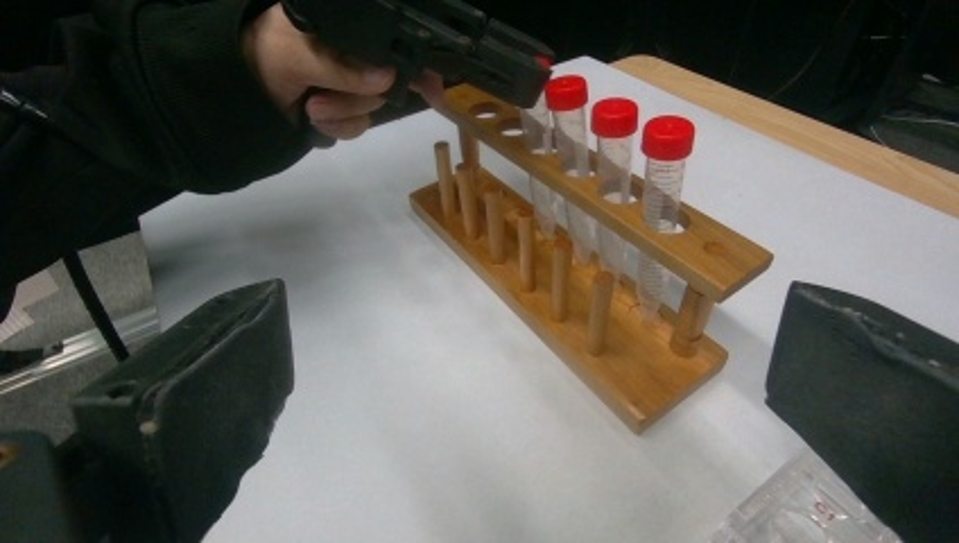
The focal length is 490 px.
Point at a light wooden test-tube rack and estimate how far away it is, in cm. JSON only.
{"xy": [643, 360], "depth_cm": 26.1}
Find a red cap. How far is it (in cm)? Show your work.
Pixel: (668, 130)
Opposite edges: (643, 138), (693, 138)
Size in the image = 693 - 643 = 50 px
True size: about 1.9 cm
Distance = focal length * true size / size in the image = 490 * 1.9 / 50 = 18.6 cm
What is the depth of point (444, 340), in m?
0.300
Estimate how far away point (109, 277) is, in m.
1.343
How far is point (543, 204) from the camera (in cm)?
31.6
